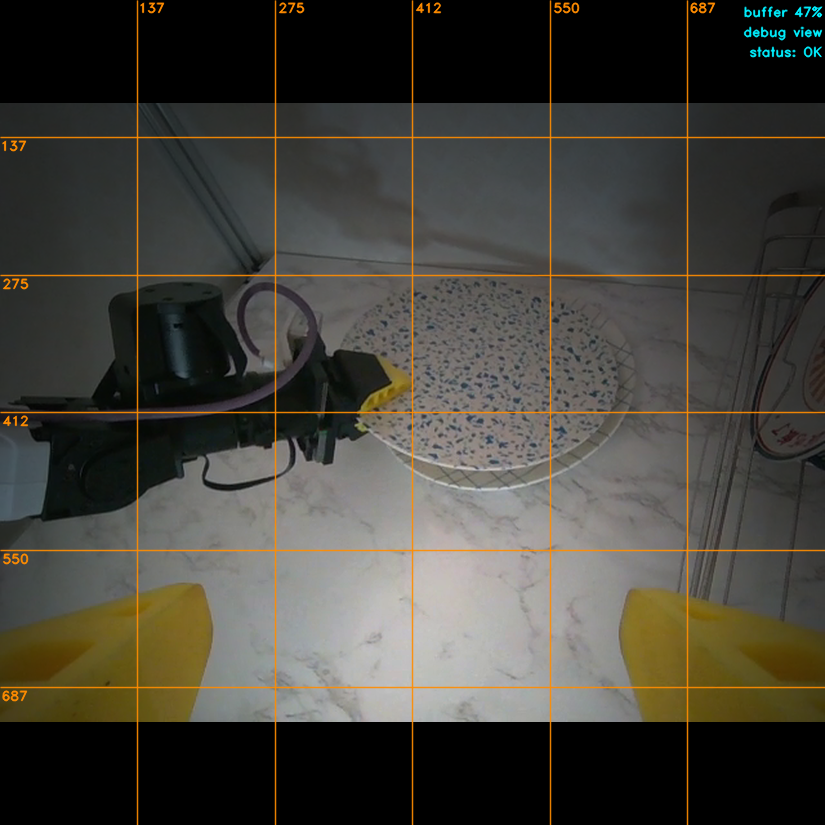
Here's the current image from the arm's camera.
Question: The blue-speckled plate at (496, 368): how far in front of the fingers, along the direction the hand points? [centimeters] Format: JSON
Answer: {"answer_cm": 38.0}

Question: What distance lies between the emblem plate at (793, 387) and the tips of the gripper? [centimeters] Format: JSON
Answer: {"answer_cm": 39.2}

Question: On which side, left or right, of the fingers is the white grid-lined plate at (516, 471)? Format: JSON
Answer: {"answer": "right"}

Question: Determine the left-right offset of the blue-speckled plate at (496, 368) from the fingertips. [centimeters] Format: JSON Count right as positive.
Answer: {"right_cm": 7.4}

